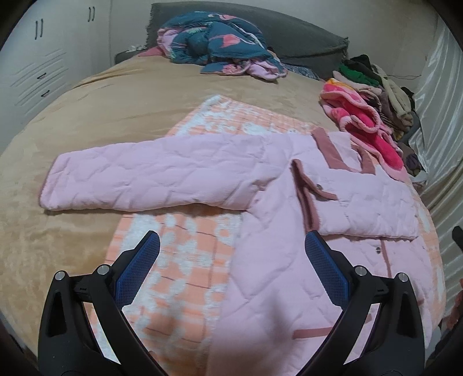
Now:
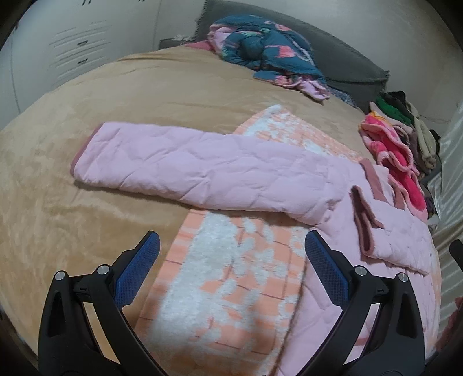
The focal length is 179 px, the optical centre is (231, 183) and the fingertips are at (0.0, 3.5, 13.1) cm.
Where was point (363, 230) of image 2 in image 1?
[305, 205]
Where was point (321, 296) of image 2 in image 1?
[243, 284]
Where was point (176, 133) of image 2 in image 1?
[112, 150]
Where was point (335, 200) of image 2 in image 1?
[265, 179]
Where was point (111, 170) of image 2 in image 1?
[64, 195]
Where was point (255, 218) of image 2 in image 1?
[176, 213]
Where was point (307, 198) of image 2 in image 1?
[225, 184]
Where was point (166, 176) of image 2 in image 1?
[99, 191]
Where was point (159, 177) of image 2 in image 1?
[94, 193]
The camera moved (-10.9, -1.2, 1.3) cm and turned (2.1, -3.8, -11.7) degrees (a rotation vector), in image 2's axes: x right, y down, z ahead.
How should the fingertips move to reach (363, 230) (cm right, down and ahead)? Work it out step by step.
Same point in image 1: (305, 205)
Lens distortion: too large to triangulate
Depth by eye ≈ 24.9 cm
Right of the camera ≈ 23.6 cm
Down from the camera ≈ 8.4 cm
From the fingertips = (right, down, depth) - fingertips = (23.6, 8.4, 24.9) - (0.0, 3.5, 13.1) = (23.6, 4.9, 11.8) cm
If I closed now, would that point be between the fingertips? no
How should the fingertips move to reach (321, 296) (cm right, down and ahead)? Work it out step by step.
Same point in image 1: (243, 284)
Lens distortion: too large to triangulate
Depth by eye ≈ 16.6 cm
Right of the camera ≈ 10.9 cm
Down from the camera ≈ 13.7 cm
From the fingertips = (right, down, depth) - fingertips = (10.9, 13.7, 16.6) - (0.0, 3.5, 13.1) = (10.9, 10.2, 3.5) cm
If I closed now, would that point be between the fingertips? no
